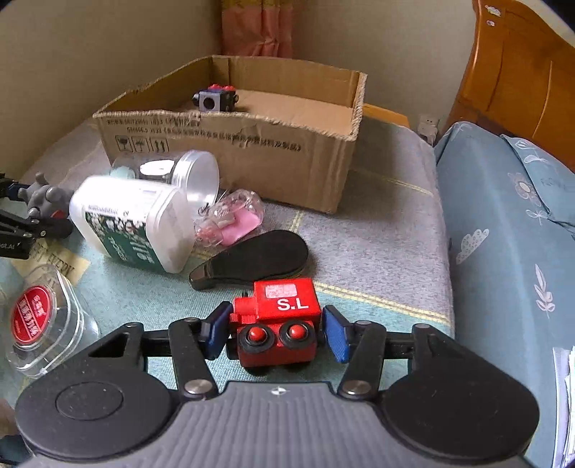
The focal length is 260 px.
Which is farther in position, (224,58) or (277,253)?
(224,58)

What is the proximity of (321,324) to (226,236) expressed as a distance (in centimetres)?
10.0

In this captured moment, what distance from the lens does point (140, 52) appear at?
451 millimetres

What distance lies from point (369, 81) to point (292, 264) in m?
1.074

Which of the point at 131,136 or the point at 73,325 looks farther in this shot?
the point at 131,136

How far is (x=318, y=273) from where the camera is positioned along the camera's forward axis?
7.70 inches

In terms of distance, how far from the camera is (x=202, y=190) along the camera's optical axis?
0.664ft

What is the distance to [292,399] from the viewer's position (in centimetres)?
5.3

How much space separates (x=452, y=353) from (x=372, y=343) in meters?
0.029

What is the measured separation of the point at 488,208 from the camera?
48.7 centimetres

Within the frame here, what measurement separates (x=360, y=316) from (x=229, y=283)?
0.093 meters

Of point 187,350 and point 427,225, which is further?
point 427,225

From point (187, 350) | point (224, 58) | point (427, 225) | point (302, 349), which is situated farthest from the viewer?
point (224, 58)

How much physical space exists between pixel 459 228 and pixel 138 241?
73.9 cm

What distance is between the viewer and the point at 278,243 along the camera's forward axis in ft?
0.641

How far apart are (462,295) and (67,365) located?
26.52 inches

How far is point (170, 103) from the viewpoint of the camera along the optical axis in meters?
0.308

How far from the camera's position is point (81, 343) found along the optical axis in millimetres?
130

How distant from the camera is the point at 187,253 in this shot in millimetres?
191

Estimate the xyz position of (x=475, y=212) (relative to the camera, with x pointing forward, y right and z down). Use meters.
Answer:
(0.544, 0.506, -0.086)

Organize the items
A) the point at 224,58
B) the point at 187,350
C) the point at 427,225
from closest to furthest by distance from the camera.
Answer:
the point at 187,350 < the point at 427,225 < the point at 224,58

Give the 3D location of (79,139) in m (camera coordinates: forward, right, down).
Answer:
(0.311, -0.309, -0.168)

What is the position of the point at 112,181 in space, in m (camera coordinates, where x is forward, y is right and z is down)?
(0.156, -0.114, -0.045)
